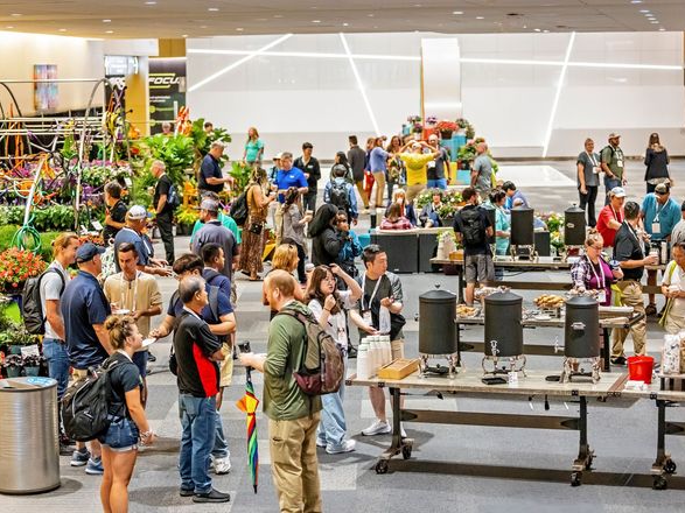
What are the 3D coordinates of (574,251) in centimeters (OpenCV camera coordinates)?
(259, -6, 1451)

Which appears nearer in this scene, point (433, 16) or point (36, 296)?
point (36, 296)

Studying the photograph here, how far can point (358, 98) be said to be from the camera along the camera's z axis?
1571 inches

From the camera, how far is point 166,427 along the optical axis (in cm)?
1014

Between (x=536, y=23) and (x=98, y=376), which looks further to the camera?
(x=536, y=23)

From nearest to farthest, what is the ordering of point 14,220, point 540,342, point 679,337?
point 679,337 < point 540,342 < point 14,220

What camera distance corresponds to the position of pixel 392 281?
980 cm

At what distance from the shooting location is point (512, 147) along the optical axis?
39811mm

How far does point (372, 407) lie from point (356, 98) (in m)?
30.3

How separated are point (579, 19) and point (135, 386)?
53.1 ft

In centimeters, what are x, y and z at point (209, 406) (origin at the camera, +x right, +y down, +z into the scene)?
(-84, 94, 818)

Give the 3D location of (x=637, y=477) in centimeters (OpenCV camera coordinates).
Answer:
(196, 147, 866)

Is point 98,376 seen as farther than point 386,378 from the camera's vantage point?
No

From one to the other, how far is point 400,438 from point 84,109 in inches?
886

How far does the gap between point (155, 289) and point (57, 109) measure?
18.5 metres

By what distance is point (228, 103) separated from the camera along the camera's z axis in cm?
3984

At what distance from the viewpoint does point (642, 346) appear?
11.5m

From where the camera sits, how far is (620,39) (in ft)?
130

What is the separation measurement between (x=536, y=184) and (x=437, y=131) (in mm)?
3034

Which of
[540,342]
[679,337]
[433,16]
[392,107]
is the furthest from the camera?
[392,107]

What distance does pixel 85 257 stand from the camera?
871cm

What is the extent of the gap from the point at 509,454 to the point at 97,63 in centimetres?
2380

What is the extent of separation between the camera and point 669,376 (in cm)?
849
